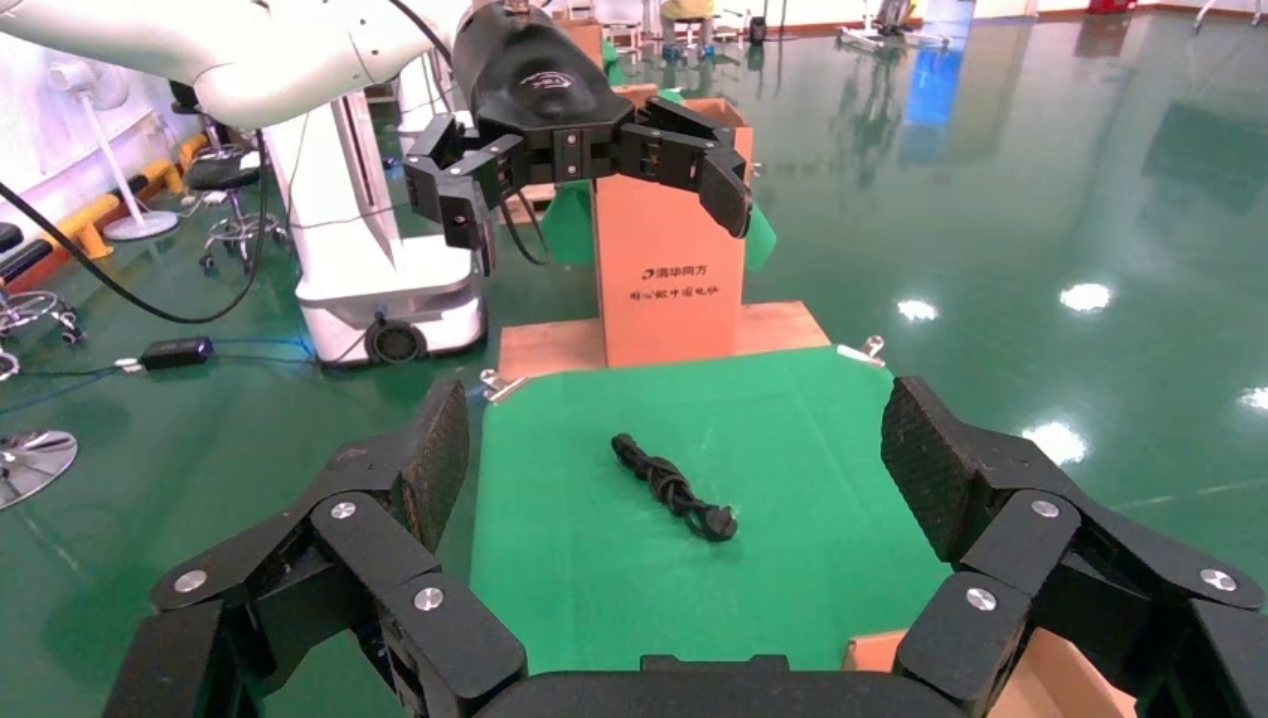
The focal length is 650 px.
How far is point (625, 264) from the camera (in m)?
0.930
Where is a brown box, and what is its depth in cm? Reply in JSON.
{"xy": [672, 258], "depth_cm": 93.4}
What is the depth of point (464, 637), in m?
0.076
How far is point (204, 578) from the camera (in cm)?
8.6
